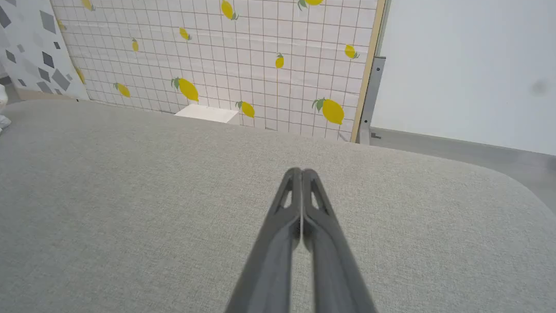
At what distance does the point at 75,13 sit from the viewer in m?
1.019

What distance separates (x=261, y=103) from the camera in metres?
0.998

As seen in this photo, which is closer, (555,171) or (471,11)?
(471,11)

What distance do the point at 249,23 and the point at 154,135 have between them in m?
0.590

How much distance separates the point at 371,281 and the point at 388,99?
958mm

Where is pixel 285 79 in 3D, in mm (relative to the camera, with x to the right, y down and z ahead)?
(30, -279, 915)

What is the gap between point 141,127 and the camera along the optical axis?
1.517ft

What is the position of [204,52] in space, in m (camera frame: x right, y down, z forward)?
(-0.272, -0.387, 0.953)

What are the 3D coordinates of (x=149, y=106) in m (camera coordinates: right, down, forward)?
(-0.583, -0.227, 1.179)

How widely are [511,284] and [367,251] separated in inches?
5.79

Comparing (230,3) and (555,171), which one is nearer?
(230,3)

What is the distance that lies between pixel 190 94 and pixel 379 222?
981 mm

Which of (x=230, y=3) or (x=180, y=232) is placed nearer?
(x=180, y=232)

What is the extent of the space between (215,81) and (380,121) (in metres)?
0.719

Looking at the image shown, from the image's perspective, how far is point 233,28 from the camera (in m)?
0.869

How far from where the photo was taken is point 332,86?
87.8 cm

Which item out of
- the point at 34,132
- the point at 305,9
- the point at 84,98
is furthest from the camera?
the point at 84,98

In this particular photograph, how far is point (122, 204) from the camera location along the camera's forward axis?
30.4cm

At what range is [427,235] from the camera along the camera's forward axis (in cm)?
28.1

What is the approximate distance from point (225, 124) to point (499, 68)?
1.013m

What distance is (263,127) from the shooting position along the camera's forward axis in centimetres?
104.3

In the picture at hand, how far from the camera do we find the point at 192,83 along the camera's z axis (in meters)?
1.045

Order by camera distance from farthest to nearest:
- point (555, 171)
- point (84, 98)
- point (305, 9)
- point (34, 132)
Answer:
point (84, 98)
point (555, 171)
point (305, 9)
point (34, 132)
